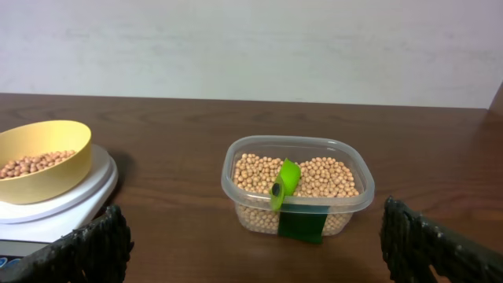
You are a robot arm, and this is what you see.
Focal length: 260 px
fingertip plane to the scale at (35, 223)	5.3 in
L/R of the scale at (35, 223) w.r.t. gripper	Left
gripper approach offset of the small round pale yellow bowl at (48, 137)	8.8 in
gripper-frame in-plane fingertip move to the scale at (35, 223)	9.0 in left; 4.8 in down
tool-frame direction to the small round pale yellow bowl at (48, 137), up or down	Down
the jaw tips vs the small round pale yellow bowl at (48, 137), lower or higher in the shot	Lower
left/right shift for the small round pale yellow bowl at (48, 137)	10.3 in left
